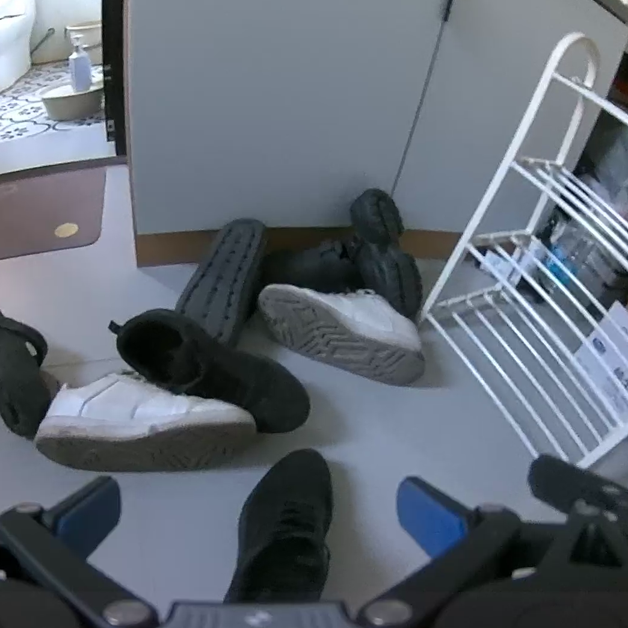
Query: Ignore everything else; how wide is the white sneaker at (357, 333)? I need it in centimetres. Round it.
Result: 13 cm.
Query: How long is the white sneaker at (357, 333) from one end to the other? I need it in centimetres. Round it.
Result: 28 cm.
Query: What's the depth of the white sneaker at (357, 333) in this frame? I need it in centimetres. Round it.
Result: 69 cm.
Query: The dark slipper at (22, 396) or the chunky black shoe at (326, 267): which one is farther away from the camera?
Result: The chunky black shoe.
